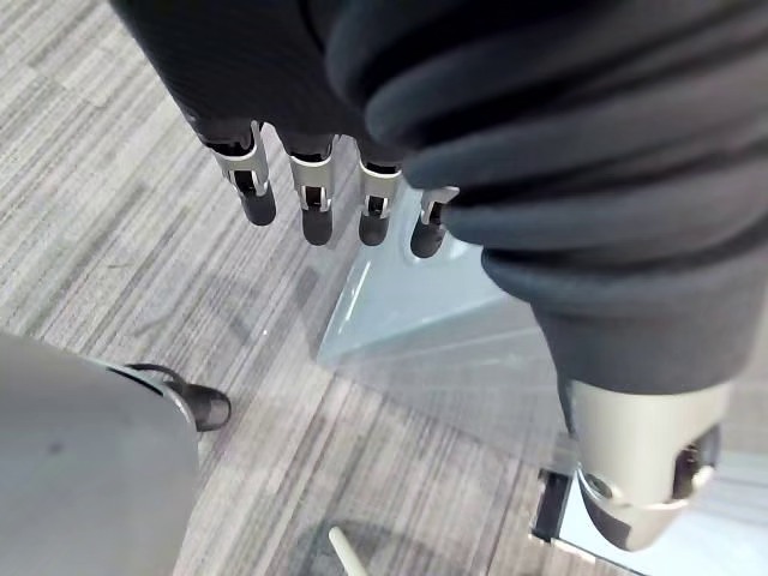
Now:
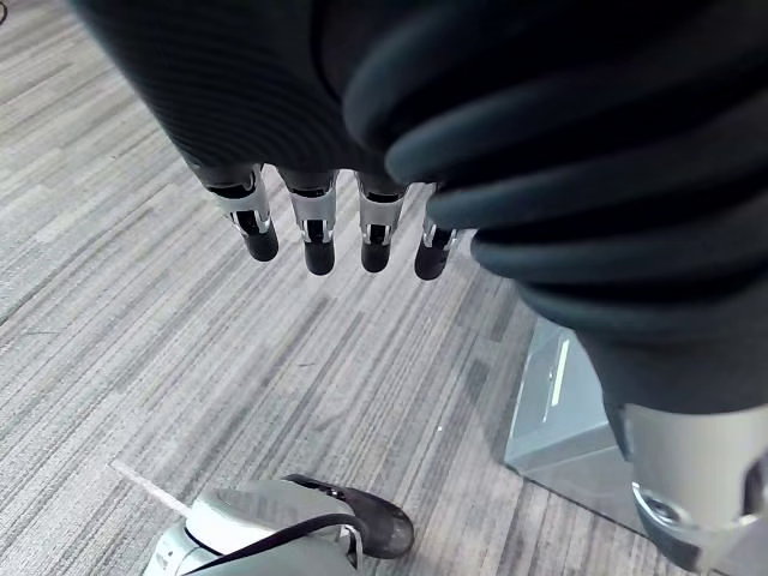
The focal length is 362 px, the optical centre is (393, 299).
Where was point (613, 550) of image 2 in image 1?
[393, 421]
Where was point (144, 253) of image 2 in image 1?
out of view
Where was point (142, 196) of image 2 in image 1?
out of view
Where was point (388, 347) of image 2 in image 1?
[215, 252]
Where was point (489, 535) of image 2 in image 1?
[298, 417]
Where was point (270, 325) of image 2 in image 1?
[69, 220]
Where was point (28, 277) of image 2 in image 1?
out of view
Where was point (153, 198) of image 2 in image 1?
out of view
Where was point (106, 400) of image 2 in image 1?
out of view
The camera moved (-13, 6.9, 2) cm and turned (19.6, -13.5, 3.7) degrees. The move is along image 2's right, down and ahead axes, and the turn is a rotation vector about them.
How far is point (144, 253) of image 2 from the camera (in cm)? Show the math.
Same point in image 1: out of view, so can't triangulate
Depth by eye ≈ 66.8 cm
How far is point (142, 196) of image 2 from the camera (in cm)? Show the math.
Same point in image 1: out of view, so can't triangulate
Depth by eye ≈ 72.8 cm
